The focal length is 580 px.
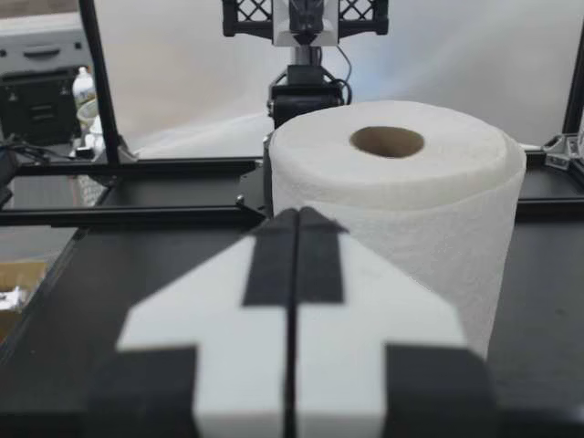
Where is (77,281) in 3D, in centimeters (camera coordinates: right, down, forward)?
(-25.6, 6.5, 70.1)

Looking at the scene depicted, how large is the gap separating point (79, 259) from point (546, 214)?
64.4 cm

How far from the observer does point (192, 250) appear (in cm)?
76.1

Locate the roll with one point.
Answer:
[401, 182]

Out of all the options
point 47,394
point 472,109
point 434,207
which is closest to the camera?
point 434,207

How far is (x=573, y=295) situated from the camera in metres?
0.66

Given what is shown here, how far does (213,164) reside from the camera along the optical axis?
100.2 centimetres

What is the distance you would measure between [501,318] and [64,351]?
0.46m

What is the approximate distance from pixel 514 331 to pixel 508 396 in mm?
102

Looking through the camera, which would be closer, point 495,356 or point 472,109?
point 495,356

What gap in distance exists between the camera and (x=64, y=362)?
0.57 m

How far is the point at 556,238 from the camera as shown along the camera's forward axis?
77.1cm

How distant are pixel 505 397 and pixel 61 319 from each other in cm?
45.9

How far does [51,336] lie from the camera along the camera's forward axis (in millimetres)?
608

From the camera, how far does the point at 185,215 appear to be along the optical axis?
2.729ft

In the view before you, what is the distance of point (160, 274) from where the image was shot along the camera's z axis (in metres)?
0.71

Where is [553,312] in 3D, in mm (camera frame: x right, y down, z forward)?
(286, 92, 628)

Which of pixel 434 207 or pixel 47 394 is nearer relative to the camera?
pixel 434 207
